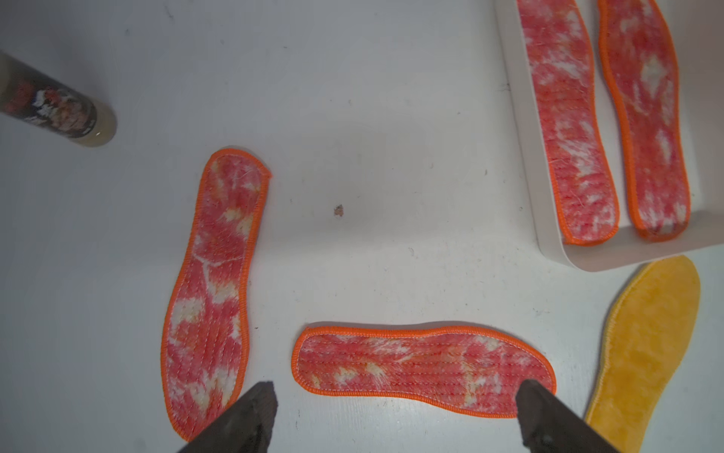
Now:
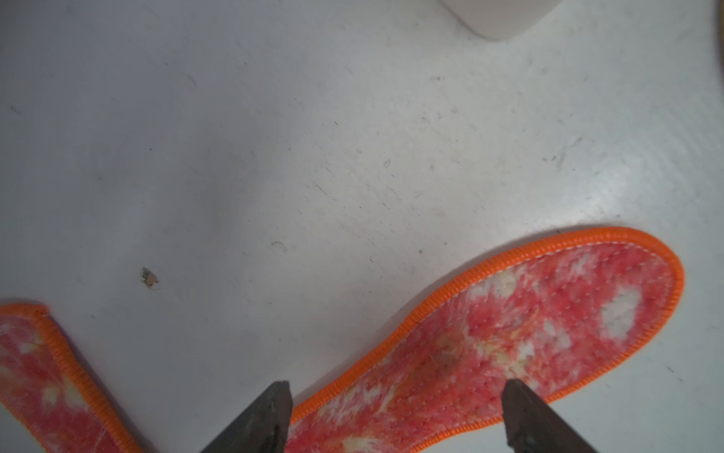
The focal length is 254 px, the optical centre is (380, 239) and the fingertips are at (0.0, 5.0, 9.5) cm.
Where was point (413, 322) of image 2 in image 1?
[445, 331]
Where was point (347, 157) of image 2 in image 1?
[466, 244]
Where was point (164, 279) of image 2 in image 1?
[344, 218]
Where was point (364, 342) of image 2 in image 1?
[414, 323]
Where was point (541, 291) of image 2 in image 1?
[502, 359]
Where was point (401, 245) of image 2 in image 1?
[461, 295]
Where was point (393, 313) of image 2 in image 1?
[436, 320]
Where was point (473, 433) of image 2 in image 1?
[430, 406]
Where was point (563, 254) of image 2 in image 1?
[519, 350]
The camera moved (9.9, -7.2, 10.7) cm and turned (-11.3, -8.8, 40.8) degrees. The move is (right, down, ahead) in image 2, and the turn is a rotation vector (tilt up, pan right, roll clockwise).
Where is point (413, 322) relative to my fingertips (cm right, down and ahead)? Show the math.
In image 1: (445, 331)
Lens distortion: small
Without the rotation = (445, 331) rotated by (11.3, 8.8, -40.8) degrees = (513, 206)
Disparity in y = 206 - 322 = -116 px
Pixels from centre = 206 - 239 = -33 px
Depth = (focal length * move down - pixels from centre * move ahead) / disparity = (254 * (-7.2) - (-33) * 10.7) / (-116) = (-1828.8 - (-353.1)) / (-116) = -1475.7 / (-116) = 12.7 cm
Right of the camera: about 1.7 cm
Down from the camera: about 3.9 cm
Offset = (right, down, depth) - fingertips = (1.7, 3.9, 12.7) - (0.0, 5.0, 9.5) = (1.7, -1.1, 3.2) cm
Would the fingertips close on that exact spot? no
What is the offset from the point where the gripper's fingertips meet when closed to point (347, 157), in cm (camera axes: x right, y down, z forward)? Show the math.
In image 1: (466, 244)
Lens distortion: small
Without the rotation = (466, 244) rotated by (11.3, 8.8, -40.8) degrees = (475, 118)
Disparity in x = 475 - 347 = 128 px
Pixels from centre = 475 - 380 = 95 px
Depth = (focal length * move right - pixels from centre * move ahead) / disparity = (254 * 9.9 - 95 * 10.7) / 128 = (2514.6 - 1016.5) / 128 = 1498.1 / 128 = 11.7 cm
Right of the camera: about -1.5 cm
Down from the camera: about -3.5 cm
Offset = (right, down, depth) - fingertips = (-1.5, -3.5, 11.7) - (0.0, 5.0, 9.5) = (-1.5, -8.5, 2.2) cm
Would the fingertips close on that exact spot? no
